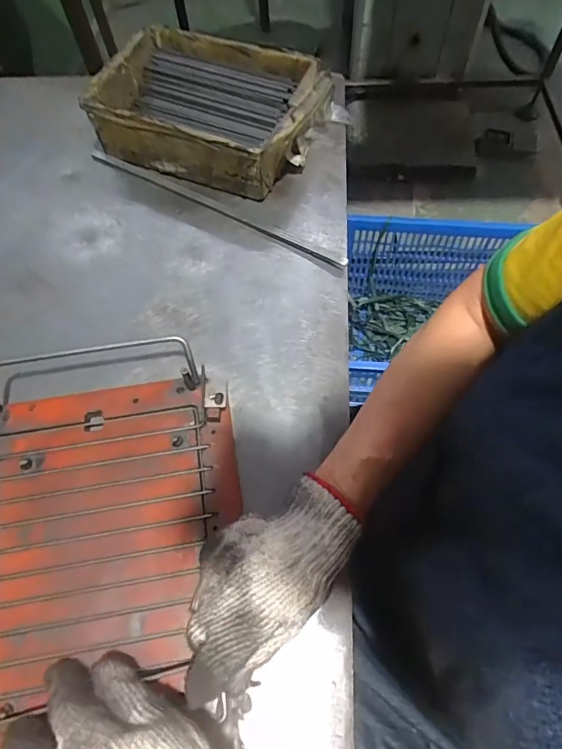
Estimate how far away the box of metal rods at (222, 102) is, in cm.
58.0
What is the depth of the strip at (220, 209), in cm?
56.0
